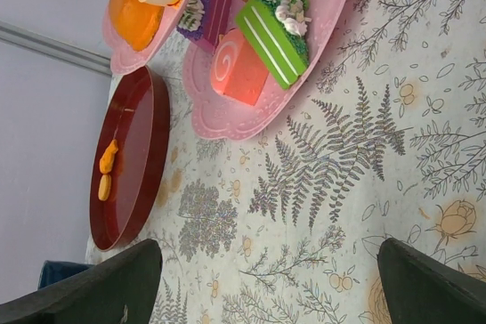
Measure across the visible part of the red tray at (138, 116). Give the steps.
True span ≈ 28.9 cm
Edge pixels: (109, 248), (150, 71)
Span in the image = √((150 − 109)² + (248 − 71)²) = 182 px
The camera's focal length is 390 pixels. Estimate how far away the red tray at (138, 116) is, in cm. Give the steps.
Depth = focal length × true span ÷ span in the image = 390 × 28.9 ÷ 182 = 61.9 cm
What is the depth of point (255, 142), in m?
0.349
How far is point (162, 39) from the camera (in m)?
0.262
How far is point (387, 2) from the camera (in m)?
0.250
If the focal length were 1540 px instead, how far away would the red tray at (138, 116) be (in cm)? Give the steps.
Depth = focal length × true span ÷ span in the image = 1540 × 28.9 ÷ 182 = 244.5 cm
